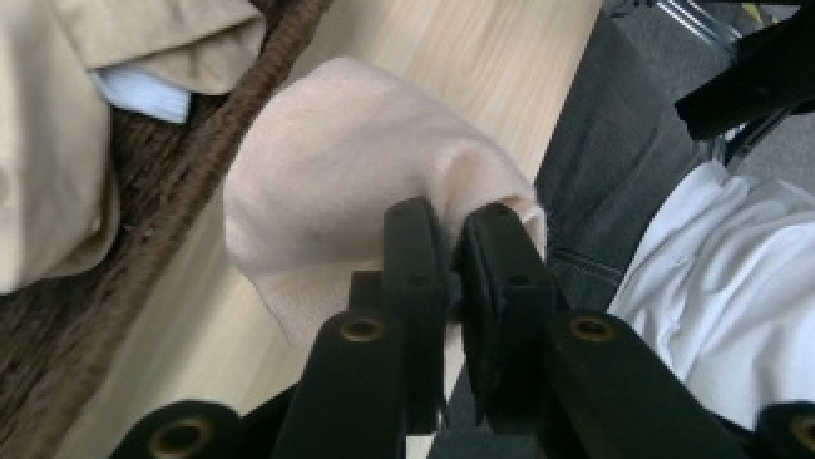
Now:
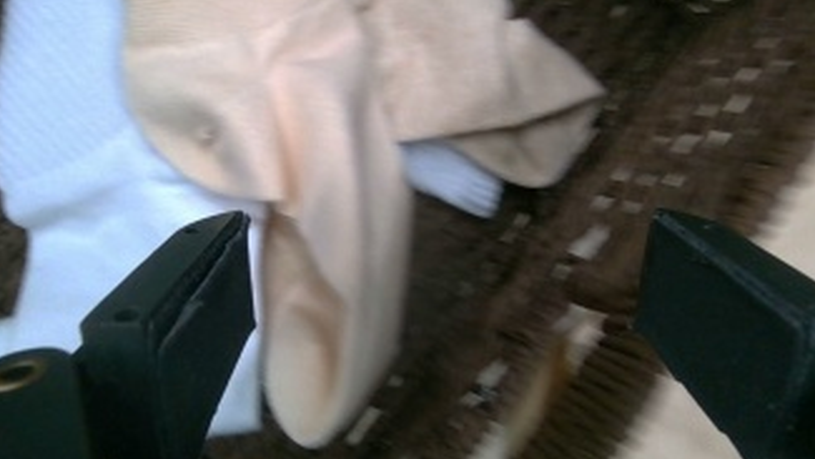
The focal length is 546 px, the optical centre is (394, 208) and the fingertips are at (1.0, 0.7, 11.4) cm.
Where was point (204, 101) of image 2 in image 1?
out of view
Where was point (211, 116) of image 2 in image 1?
out of view
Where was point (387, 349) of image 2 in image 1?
[82, 224]
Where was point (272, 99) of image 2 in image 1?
out of view
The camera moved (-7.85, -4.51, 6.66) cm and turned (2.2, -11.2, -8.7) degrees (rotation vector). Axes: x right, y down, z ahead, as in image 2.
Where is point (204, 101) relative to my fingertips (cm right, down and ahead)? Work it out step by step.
Same point in image 1: out of view, so can't triangulate
Depth ≈ 16.8 cm
Right of the camera = (x - centre x) · depth / focal length = (204 - 394) · 16.8 / 546 = -5.8 cm
Down from the camera = (y - centre y) · depth / focal length = (101 - 208) · 16.8 / 546 = -3.3 cm
Offset = (right, down, depth) - fingertips = (-5.8, -3.3, 16.8) - (1.0, 0.7, 11.4) = (-6.8, -4.0, 5.4) cm
If I closed now, would that point be between the fingertips? no
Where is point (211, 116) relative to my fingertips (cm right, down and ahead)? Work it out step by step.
Same point in image 1: out of view, so can't triangulate
Depth ≈ 16.8 cm
Right of the camera = (x - centre x) · depth / focal length = (211 - 394) · 16.8 / 546 = -5.6 cm
Down from the camera = (y - centre y) · depth / focal length = (116 - 208) · 16.8 / 546 = -2.8 cm
Offset = (right, down, depth) - fingertips = (-5.6, -2.8, 16.8) - (1.0, 0.7, 11.4) = (-6.6, -3.5, 5.4) cm
If I closed now, would that point be between the fingertips? no
